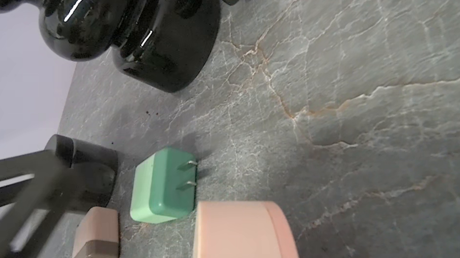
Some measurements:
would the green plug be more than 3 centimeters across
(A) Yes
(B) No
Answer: A
